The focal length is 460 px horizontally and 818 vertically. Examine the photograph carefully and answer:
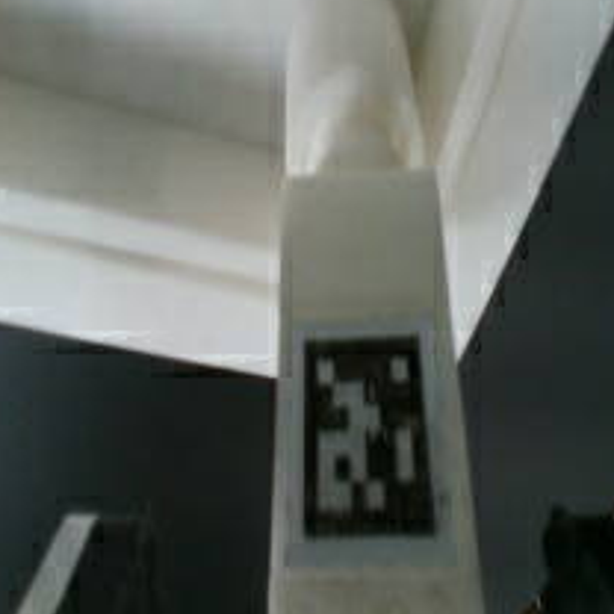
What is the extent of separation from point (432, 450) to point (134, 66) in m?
0.098

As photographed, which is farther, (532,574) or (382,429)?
(532,574)

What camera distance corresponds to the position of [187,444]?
8.23 inches

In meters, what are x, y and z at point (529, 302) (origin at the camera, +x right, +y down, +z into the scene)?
(0.085, -0.001, 0.176)

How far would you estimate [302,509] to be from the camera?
0.240 ft

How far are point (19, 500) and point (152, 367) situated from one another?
0.093 metres

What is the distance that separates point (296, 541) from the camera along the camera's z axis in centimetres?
7.2

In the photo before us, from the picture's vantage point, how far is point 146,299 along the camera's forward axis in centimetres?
13.0

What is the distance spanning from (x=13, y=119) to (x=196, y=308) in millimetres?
52

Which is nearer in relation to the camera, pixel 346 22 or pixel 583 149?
pixel 346 22

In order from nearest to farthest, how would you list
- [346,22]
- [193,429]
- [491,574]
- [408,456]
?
1. [408,456]
2. [346,22]
3. [193,429]
4. [491,574]

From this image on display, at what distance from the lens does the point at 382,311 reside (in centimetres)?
8.3

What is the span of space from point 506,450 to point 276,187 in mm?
146

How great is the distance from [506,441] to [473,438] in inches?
0.62

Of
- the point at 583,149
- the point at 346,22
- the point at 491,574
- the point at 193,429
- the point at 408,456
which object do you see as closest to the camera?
the point at 408,456

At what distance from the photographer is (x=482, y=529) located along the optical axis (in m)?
0.253

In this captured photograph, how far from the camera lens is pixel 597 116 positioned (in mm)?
141

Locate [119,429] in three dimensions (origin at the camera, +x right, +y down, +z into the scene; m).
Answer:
(-0.080, 0.029, 0.203)

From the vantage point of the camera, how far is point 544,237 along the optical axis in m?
0.162

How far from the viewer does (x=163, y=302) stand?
0.130m

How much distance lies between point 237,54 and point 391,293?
6.6 cm

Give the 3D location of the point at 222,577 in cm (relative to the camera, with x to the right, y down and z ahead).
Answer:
(-4.8, 8.6, 26.7)

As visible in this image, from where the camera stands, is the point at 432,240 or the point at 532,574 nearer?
the point at 432,240
